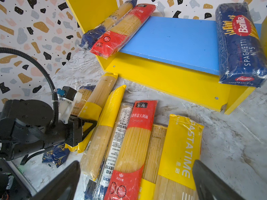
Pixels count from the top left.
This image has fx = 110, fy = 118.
### left or right for the yellow pack marked PASTATIME at pixel <182, 149>
Reply in plain English.
The yellow pack marked PASTATIME at pixel <182, 149>? right.

### The gripper must shift which way to line up with the white-labelled pack at pixel <120, 127>, left or right? Reply in plain English.
Confirmed: left.

### How far do the arm's fingertips sit from the red-ended pack at pixel <134, 141> (mm)? Reply in plain English.
approx 223 millimetres

